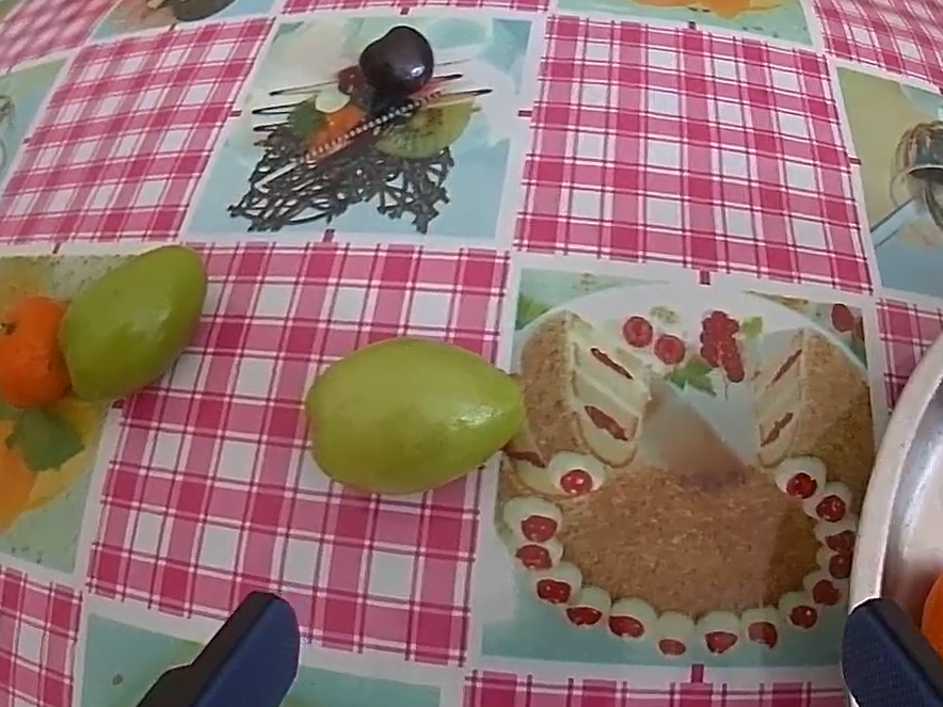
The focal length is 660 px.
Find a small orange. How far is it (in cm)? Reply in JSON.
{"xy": [25, 349], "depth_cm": 15.8}
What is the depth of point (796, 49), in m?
0.25
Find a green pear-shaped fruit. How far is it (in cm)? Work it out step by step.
Position in the image: (412, 415)
Opposite edges: (308, 436), (521, 393)
Apparent span = √((521 - 308)² + (436 - 393)²) = 217 px
True span ≈ 5.5 cm
Distance from the camera = focal length × true span / apparent span = 660 × 5.5 / 217 = 16.7 cm
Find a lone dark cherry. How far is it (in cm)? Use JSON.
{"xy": [395, 60], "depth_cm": 21.1}
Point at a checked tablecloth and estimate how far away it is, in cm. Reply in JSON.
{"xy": [660, 155], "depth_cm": 22.4}
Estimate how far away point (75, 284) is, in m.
0.20
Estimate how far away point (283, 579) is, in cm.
16.8
